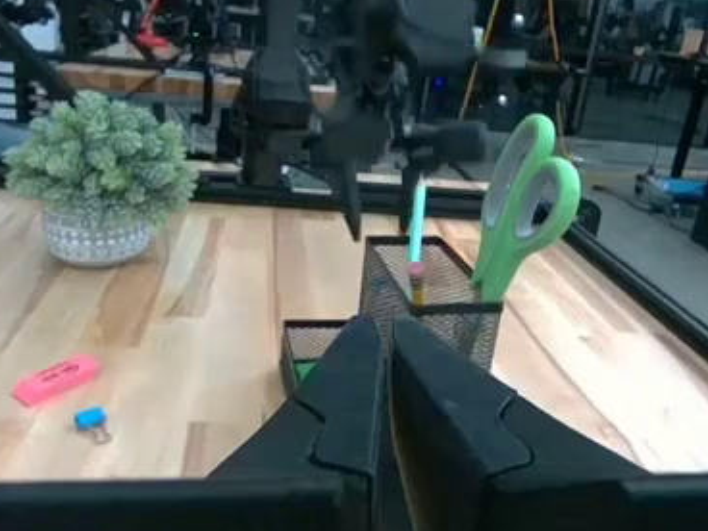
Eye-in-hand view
1. Would lifting the green-handled scissors straight up in the picture leave it on the right side of the image?
yes
2. Between saying the green-handled scissors is on the photo's right and saying it is on the photo's left, which is accurate, the first or the second?
the first
